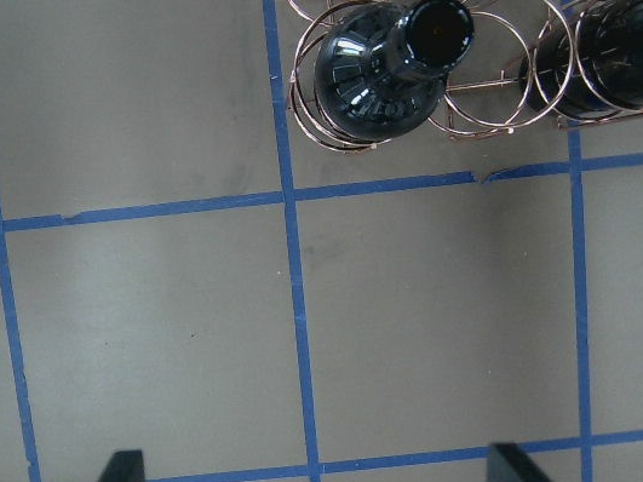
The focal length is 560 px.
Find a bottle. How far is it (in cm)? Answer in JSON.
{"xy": [386, 58], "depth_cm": 24.9}
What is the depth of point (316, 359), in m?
0.48
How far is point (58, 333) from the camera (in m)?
0.48
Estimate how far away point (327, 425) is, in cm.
48.5
